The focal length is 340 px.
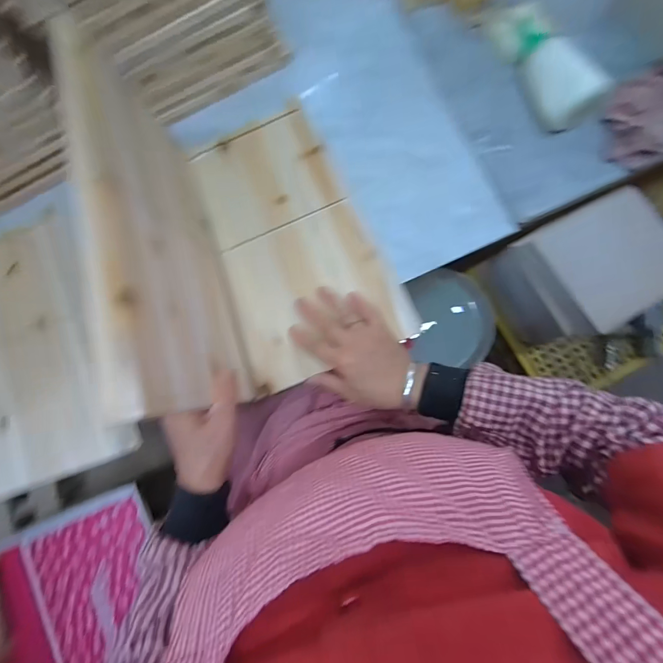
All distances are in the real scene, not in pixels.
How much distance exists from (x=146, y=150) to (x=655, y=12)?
656 mm

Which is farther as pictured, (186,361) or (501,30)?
(501,30)

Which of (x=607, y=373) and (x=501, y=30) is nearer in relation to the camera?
(x=501, y=30)

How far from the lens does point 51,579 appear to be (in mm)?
742

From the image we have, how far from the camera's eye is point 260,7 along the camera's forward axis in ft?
1.347

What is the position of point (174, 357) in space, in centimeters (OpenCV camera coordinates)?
(-13.8, 2.2, 29.9)

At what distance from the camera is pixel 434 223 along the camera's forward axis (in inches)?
18.22

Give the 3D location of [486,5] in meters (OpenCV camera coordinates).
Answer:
(0.209, -0.440, 0.459)

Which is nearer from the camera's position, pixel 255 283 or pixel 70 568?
pixel 255 283

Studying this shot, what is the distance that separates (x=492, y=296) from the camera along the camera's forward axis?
0.776 m

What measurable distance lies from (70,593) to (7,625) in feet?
0.431

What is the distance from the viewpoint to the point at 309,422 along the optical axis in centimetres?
51.1

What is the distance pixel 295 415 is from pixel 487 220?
1.260 feet

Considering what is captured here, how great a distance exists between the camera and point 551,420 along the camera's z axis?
12.29 inches

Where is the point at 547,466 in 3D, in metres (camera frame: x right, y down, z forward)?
(0.200, 0.125, 0.315)

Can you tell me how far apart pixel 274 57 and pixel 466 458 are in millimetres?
559

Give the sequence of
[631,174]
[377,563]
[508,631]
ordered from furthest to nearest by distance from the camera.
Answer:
[631,174] → [377,563] → [508,631]

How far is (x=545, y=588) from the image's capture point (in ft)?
0.515

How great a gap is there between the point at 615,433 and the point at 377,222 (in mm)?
349

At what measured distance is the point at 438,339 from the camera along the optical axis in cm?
78.9

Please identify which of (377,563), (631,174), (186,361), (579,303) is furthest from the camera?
(579,303)

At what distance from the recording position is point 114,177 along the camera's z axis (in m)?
0.293

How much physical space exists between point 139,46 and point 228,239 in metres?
0.211
